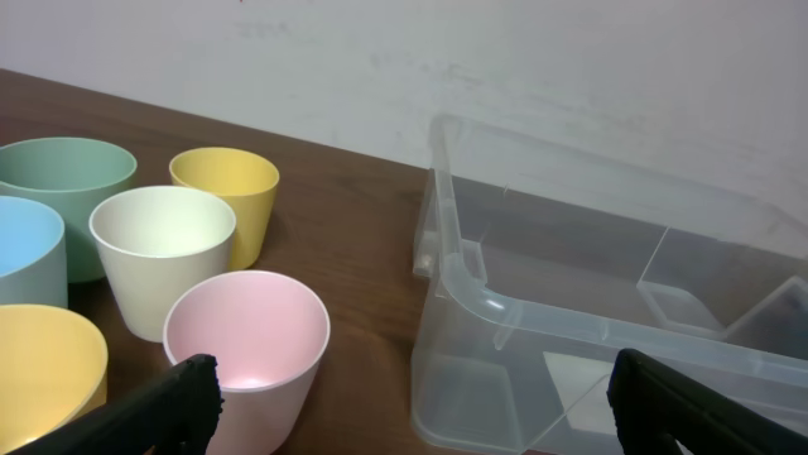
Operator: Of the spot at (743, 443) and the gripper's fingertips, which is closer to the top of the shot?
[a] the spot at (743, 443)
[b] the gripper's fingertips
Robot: b
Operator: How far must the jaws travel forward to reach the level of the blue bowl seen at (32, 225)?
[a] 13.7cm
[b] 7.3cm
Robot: a
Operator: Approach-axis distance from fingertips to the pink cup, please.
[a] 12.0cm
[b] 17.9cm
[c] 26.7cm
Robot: a
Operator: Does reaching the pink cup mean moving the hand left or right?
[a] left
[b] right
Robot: a
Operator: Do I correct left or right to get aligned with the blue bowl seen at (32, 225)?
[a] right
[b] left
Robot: b
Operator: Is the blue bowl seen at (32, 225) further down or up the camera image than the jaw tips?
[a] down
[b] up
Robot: b
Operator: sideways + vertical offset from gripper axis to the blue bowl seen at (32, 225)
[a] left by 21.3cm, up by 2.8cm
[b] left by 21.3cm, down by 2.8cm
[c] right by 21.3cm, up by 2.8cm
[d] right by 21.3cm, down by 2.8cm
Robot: b
